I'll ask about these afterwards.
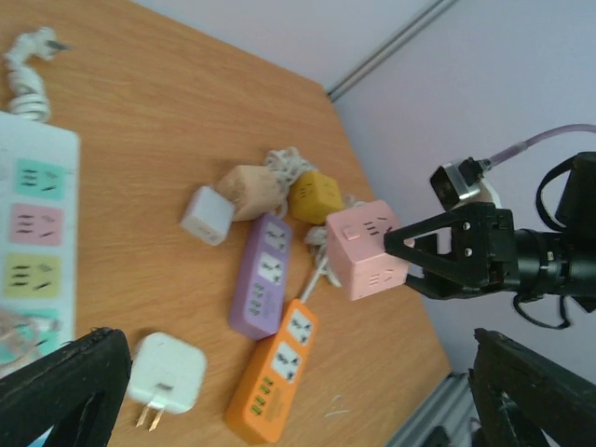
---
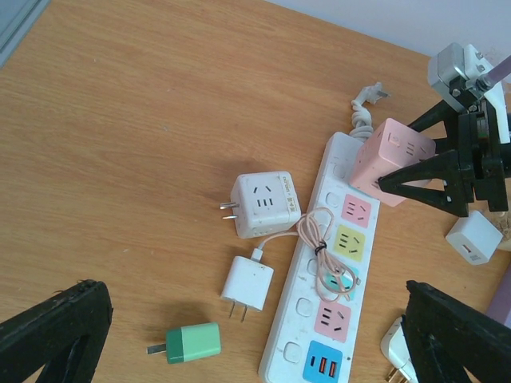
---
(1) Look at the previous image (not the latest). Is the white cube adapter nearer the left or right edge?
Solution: left
